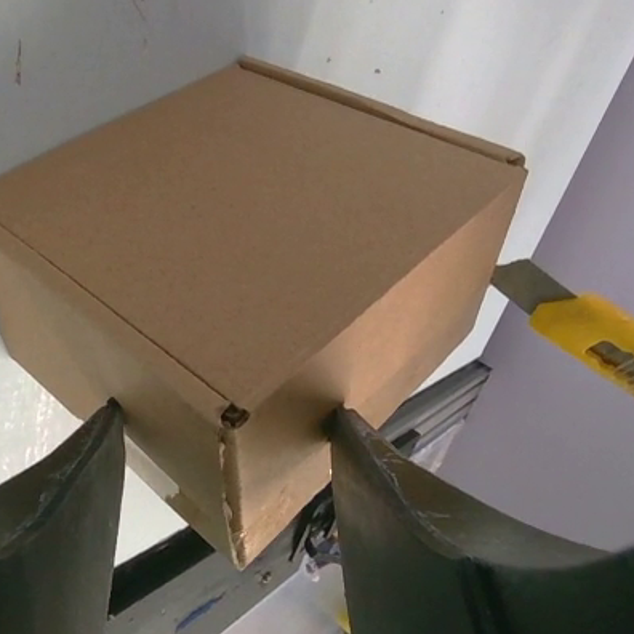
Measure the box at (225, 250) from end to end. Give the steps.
Actual span ≈ 12.1 cm
Edge pixels: (73, 411), (369, 100)
Span in the image = √((369 - 73)² + (411 - 100)²) = 429 px
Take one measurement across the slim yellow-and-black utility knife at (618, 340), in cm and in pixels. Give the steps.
Actual span ≈ 1.8 cm
Edge pixels: (599, 373), (632, 318)
Span in the image = √((632 - 599)² + (373 - 318)²) = 64 px
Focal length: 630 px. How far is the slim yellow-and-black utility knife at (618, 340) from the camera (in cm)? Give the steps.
Depth = focal length · actual span / span in the image = 630 · 1.8 / 64 = 17.7 cm
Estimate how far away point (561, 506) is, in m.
0.774
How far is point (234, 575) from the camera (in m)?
0.452
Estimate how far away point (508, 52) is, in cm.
36.3
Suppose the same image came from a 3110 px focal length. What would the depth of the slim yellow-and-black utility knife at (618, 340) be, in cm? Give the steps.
Depth = focal length · actual span / span in the image = 3110 · 1.8 / 64 = 87.5 cm
